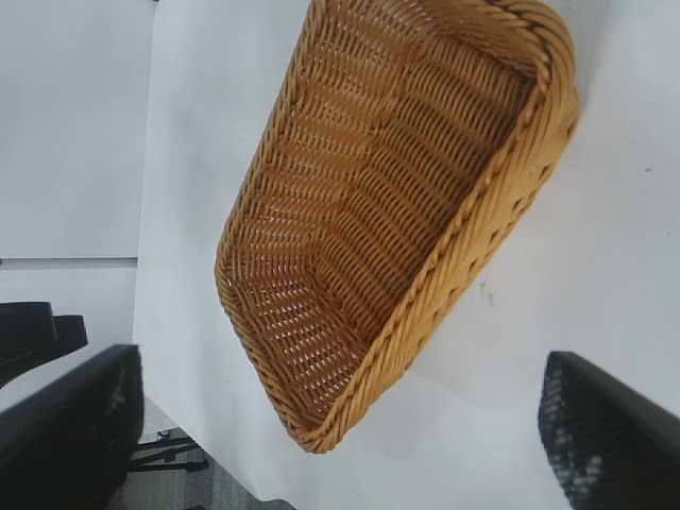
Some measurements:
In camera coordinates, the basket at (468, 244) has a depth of 27 centimetres.
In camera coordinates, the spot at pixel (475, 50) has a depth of 35 centimetres.
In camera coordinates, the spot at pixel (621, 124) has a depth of 29 centimetres.
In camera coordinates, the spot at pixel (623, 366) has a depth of 28 centimetres.
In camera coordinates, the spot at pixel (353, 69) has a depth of 37 centimetres.
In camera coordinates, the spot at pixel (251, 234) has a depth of 41 centimetres.
